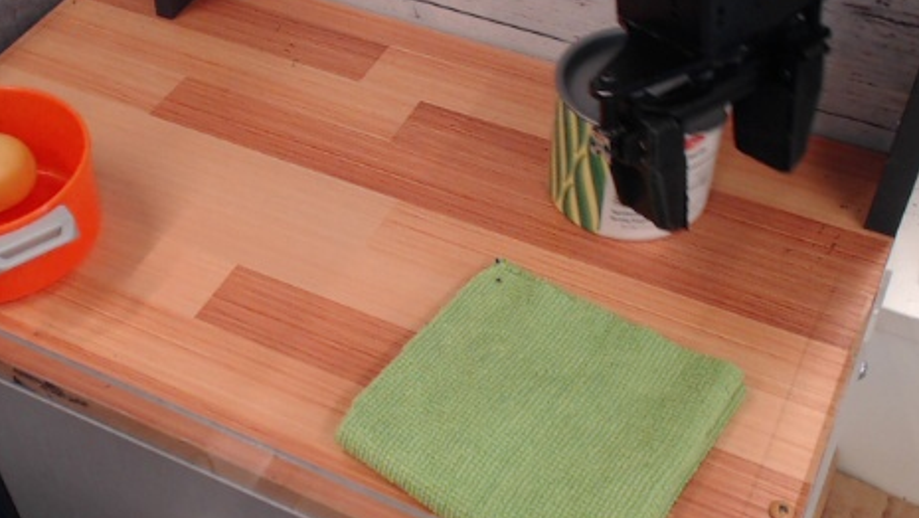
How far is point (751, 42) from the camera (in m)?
0.401
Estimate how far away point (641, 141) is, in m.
0.405
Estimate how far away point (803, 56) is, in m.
0.421
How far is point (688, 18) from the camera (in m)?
0.396
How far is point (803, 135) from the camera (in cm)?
44.2
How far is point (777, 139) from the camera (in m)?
0.446
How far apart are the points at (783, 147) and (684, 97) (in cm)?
5.7
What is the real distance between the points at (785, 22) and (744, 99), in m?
0.046
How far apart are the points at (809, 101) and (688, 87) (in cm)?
5.0
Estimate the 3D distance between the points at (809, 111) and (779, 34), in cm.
3.1
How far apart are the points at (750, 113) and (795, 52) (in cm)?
3.6
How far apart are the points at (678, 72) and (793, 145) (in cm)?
7.4
